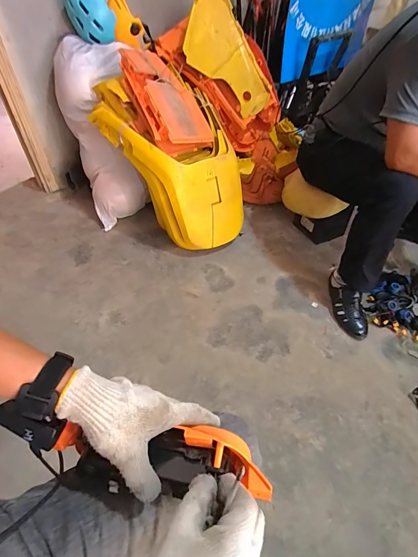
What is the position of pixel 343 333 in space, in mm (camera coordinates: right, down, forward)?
(453, 186, 1093)

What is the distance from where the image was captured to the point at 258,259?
1359 mm

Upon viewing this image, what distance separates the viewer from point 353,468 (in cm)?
82.2

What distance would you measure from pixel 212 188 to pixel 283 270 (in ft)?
1.412

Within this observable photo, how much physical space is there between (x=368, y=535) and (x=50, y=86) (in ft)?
6.625

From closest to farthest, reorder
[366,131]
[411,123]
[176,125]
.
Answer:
1. [411,123]
2. [366,131]
3. [176,125]

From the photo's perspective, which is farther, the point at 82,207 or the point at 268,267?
the point at 82,207

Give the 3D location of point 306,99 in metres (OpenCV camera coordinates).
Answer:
(0.620, -1.133, 2.080)

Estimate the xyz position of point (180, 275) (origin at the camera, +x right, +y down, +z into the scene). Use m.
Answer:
(-0.116, -0.013, 1.301)

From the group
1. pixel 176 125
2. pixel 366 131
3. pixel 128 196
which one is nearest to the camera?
pixel 366 131

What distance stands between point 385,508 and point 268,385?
1.267 ft

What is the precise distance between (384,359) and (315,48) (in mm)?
1747

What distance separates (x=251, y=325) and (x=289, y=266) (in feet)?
1.138

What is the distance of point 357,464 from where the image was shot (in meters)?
0.828

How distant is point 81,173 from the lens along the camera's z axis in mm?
1552

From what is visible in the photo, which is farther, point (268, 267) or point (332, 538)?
point (268, 267)

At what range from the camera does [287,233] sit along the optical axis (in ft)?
4.787

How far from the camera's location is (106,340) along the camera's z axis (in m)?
1.062

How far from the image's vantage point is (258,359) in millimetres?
1025

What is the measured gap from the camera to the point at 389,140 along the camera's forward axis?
871mm

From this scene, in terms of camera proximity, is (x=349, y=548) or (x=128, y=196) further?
(x=128, y=196)

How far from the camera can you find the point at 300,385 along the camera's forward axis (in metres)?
0.974

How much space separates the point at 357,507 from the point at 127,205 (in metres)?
1.354
